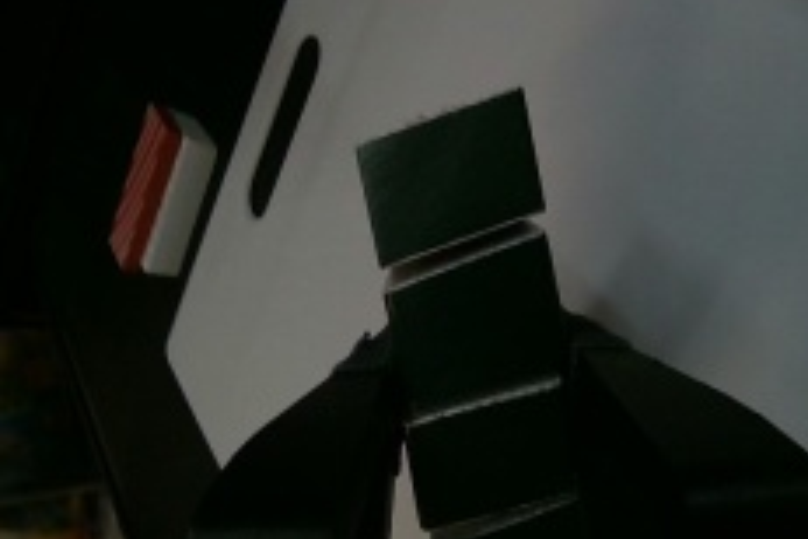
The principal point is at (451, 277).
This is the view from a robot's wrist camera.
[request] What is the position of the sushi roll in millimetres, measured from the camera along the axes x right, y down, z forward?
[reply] (1, -15, 112)
